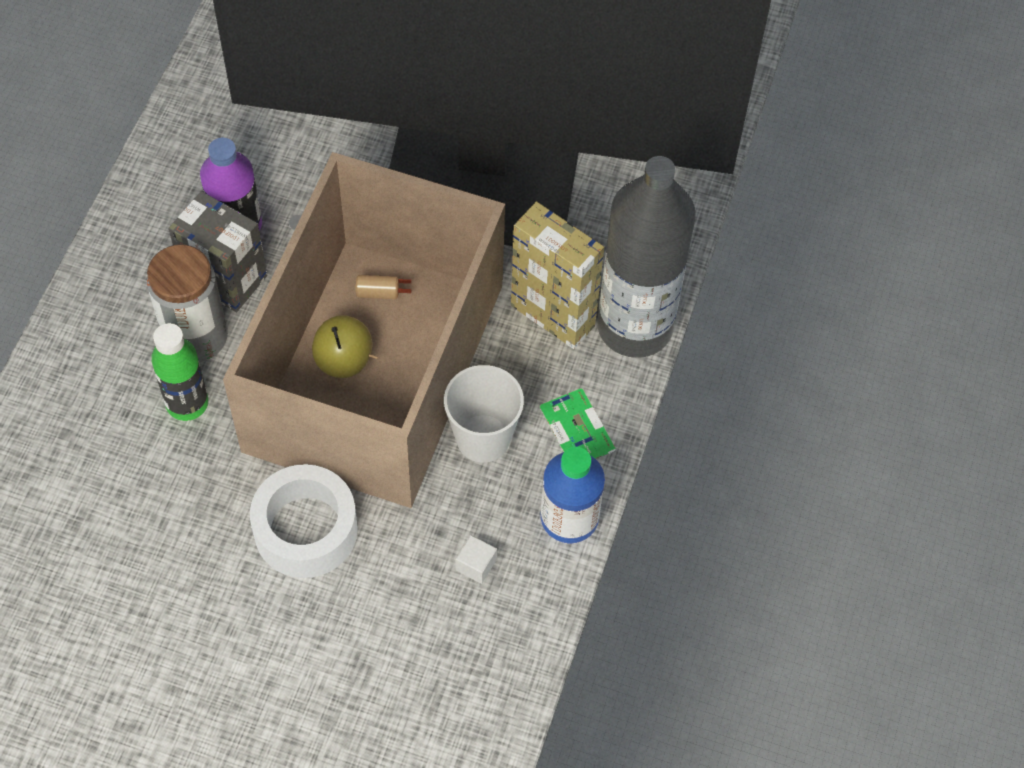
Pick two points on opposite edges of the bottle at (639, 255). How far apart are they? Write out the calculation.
Real span ≈ 8.5 cm
Endpoints: (606, 251), (686, 262)
Span in the image = √((686 - 606)² + (262 - 251)²) = 81 px
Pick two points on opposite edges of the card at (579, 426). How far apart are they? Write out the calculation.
Real span ≈ 5.1 cm
Endpoints: (557, 438), (597, 417)
Span in the image = √((597 - 557)² + (438 - 417)²) = 45 px
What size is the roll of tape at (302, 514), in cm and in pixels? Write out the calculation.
Real span ≈ 12.0 cm
Endpoints: (290, 466), (318, 575)
Span in the image = √((318 - 290)² + (575 - 466)²) = 113 px
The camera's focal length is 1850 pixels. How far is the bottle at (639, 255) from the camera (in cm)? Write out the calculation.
Distance = focal length × real span / span in the image = 1850 × 8.5 / 81 = 194.1 cm
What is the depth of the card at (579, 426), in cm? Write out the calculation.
Distance = focal length × real span / span in the image = 1850 × 5.1 / 45 = 209.7 cm
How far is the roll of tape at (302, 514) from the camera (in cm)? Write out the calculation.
Distance = focal length × real span / span in the image = 1850 × 12.0 / 113 = 196.5 cm
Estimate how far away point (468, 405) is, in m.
2.034
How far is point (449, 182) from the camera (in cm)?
219.7
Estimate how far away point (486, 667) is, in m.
1.923
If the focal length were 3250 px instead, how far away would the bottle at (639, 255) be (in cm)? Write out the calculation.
Distance = focal length × real span / span in the image = 3250 × 8.5 / 81 = 341.0 cm
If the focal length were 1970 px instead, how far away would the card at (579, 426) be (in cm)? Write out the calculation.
Distance = focal length × real span / span in the image = 1970 × 5.1 / 45 = 223.3 cm
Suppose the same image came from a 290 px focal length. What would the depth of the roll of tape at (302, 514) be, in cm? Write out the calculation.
Distance = focal length × real span / span in the image = 290 × 12.0 / 113 = 30.8 cm
